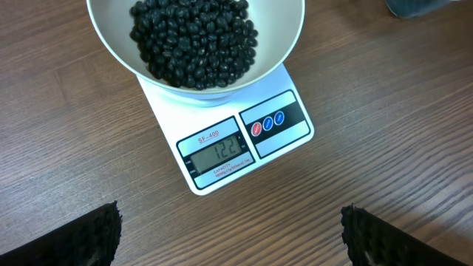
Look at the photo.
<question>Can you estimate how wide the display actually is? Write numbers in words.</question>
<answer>two centimetres</answer>
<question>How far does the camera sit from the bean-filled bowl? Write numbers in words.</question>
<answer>twenty-four centimetres</answer>
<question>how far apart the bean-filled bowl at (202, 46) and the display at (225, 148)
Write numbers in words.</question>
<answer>eleven centimetres</answer>
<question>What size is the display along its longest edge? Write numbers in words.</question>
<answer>five centimetres</answer>
